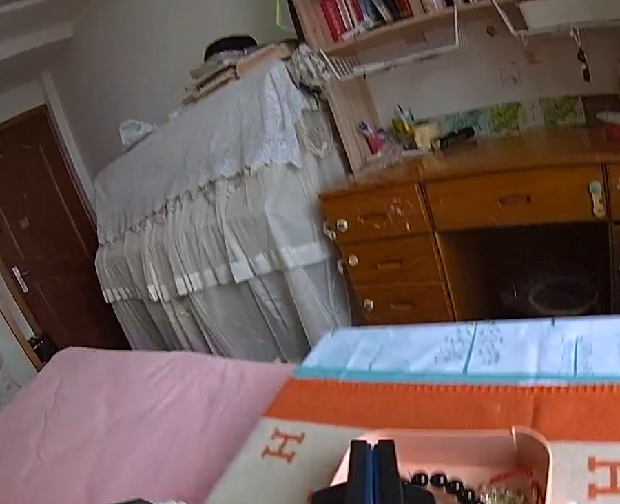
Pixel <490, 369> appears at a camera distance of 42 centimetres.
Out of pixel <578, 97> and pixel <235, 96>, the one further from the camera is pixel <235, 96>.
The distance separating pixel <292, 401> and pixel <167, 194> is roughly 145 centimetres.
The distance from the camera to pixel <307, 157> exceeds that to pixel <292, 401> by 93 centimetres.
